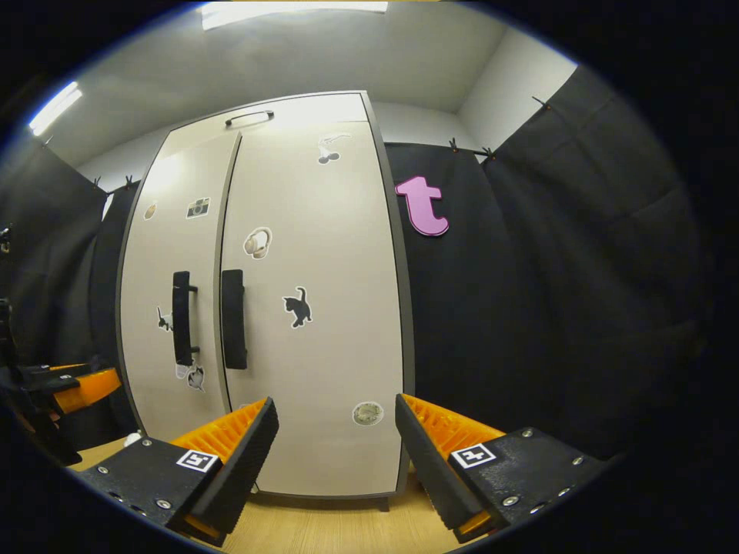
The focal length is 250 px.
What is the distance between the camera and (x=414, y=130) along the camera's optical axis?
5.937 feet

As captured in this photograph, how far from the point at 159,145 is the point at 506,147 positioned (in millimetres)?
1398

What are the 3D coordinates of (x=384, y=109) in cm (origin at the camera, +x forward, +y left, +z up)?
(186.6, -22.3, 181.9)

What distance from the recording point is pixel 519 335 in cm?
84.0

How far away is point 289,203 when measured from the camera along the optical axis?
1.243ft

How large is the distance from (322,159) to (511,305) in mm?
925

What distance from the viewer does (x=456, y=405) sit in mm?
871

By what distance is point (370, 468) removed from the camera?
0.288 m

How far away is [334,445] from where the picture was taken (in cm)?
29.4

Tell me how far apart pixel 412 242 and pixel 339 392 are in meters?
0.817

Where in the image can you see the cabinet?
[315,308]

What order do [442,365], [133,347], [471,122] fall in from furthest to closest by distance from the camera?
[471,122] → [442,365] → [133,347]

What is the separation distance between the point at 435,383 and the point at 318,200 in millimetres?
877

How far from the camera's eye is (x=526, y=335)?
80.6 cm

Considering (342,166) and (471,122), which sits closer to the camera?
(342,166)

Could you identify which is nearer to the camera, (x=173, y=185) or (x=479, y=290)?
(x=173, y=185)

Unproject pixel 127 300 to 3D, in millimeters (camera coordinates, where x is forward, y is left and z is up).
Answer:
(314, 481, -51)

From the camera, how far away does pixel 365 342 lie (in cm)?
33.6
